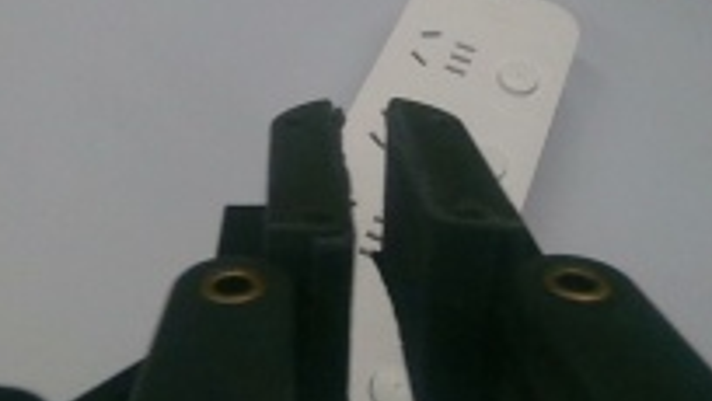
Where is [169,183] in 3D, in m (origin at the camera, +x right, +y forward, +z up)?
(-0.071, 0.283, 0.007)

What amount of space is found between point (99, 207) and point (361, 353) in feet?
0.38

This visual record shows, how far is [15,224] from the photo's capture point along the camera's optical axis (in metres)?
0.27

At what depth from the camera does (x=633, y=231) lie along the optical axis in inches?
11.59

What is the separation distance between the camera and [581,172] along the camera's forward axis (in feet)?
1.00

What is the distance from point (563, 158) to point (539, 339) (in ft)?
0.82

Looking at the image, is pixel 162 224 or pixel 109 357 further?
pixel 162 224

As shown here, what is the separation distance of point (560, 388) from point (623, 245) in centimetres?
24.0

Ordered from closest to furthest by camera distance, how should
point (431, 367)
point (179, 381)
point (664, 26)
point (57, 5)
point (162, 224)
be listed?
point (179, 381)
point (431, 367)
point (162, 224)
point (57, 5)
point (664, 26)

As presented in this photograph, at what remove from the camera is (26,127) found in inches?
11.32

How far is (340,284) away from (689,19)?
1.083 feet

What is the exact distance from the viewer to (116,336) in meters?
0.25

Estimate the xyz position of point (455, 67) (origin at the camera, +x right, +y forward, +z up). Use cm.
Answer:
(3.6, 28.4, 5.0)

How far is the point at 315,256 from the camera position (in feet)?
0.24

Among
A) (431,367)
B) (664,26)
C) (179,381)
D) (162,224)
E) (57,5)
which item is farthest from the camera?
(664,26)

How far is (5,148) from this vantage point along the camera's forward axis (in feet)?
0.92

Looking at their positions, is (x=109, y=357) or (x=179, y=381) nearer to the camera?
(x=179, y=381)

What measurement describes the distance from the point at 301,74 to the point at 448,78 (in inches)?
2.61

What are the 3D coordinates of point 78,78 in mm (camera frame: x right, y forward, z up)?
(-115, 302, 51)

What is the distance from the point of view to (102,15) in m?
0.32

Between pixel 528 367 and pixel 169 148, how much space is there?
240 mm

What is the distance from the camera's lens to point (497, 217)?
0.08 metres

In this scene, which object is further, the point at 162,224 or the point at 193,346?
the point at 162,224
